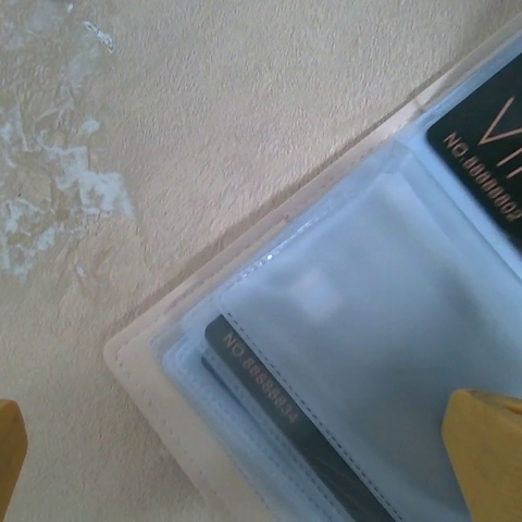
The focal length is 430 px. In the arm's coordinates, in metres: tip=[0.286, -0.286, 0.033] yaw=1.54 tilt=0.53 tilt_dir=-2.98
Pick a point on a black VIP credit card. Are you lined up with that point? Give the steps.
Black VIP credit card: at (285, 412)
Spot straight below the gripper: (235, 396)
Offset right in the picture ≈ 0.013 m
Offset up in the picture ≈ -0.003 m
Picture right, in the arm's axes = (cos(yaw), sin(yaw)) = (cos(1.54), sin(1.54)) = (0.031, 1.000)
Picture up, in the arm's axes = (-sin(yaw), cos(yaw)) = (-1.000, 0.031)
Move = offset right · picture right + offset up · picture up = 0.013 · (0.031, 1.000) + (-0.003) · (-1.000, 0.031) = (0.003, 0.013) m
Target = tip + move = (0.286, -0.286) + (0.003, 0.013) = (0.289, -0.273) m
Length of the move = √(0.003² + 0.013²) = 0.013 m
Lined up (within 0.02 m)? 0.013 < 0.02, so yes
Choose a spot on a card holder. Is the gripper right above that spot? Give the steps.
Card holder: at (376, 314)
Spot straight below the gripper: (235, 396)
Offset right in the picture ≈ 0.034 m
Offset up in the picture ≈ 0.021 m
Picture right, in the arm's axes = (cos(yaw), sin(yaw)) = (cos(1.54), sin(1.54)) = (0.031, 1.000)
Picture up, in the arm's axes = (-sin(yaw), cos(yaw)) = (-1.000, 0.031)
Move = offset right · picture right + offset up · picture up = 0.034 · (0.031, 1.000) + 0.021 · (-1.000, 0.031) = (-0.020, 0.035) m
Target = tip + move = (0.286, -0.286) + (-0.020, 0.035) = (0.266, -0.251) m
Length of the move = √((-0.020)² + 0.035²) = 0.040 m
Lined up (within 0.02 m)? 0.040 ≥ 0.02, so no
